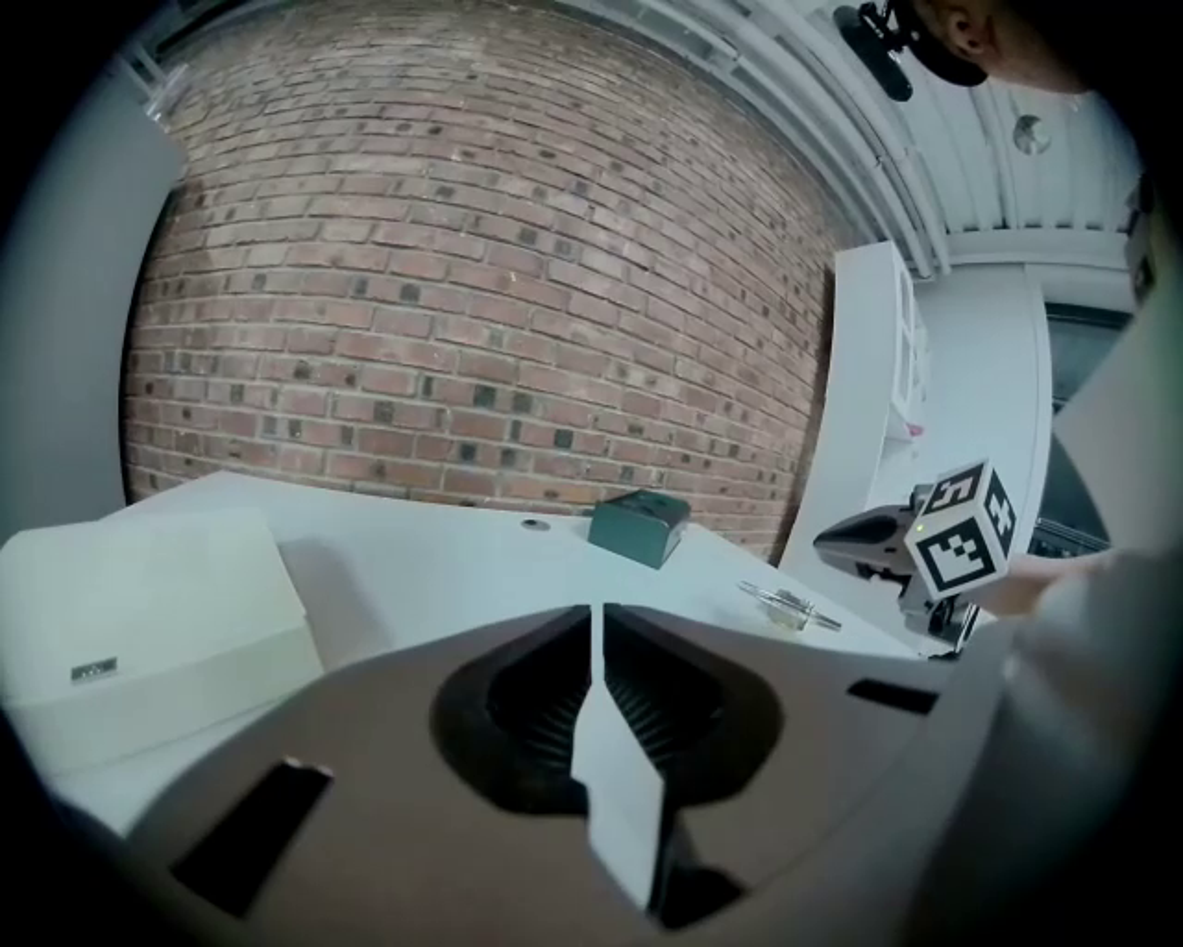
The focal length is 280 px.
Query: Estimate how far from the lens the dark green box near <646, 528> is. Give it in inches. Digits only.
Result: 17.8
